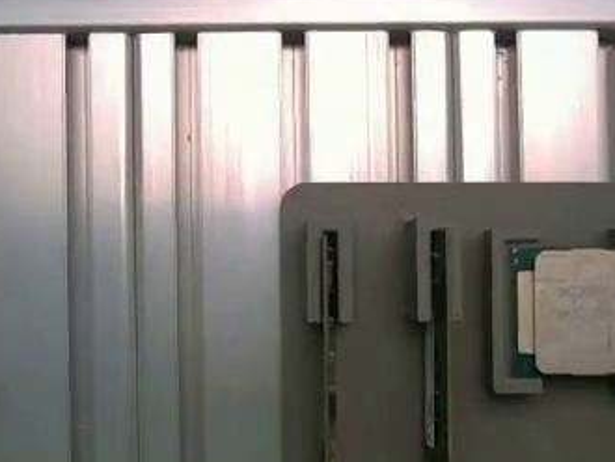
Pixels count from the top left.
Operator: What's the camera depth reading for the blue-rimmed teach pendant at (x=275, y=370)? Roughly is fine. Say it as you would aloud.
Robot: not visible
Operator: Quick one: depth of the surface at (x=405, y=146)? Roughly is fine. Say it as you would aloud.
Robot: twenty-eight centimetres
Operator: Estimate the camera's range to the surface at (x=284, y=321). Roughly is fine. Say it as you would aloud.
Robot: twenty-six centimetres
